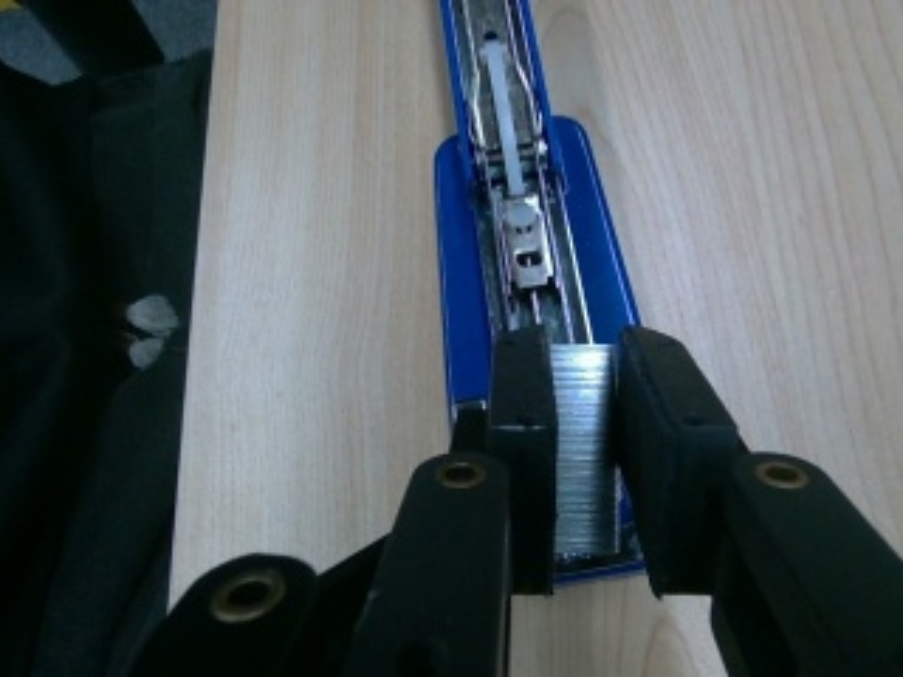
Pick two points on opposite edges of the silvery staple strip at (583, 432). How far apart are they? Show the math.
Actual span ≈ 3.3 cm
Endpoints: (581, 344), (587, 556)
Apparent span = √((587 - 581)² + (556 - 344)²) = 212 px
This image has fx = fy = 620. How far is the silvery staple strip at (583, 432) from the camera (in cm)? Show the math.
Depth = focal length × actual span / apparent span = 620 × 3.3 / 212 = 9.7 cm
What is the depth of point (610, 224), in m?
0.178
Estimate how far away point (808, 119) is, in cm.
19.3
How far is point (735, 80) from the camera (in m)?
0.199
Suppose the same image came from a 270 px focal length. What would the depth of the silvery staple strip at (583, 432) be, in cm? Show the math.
Depth = focal length × actual span / apparent span = 270 × 3.3 / 212 = 4.2 cm
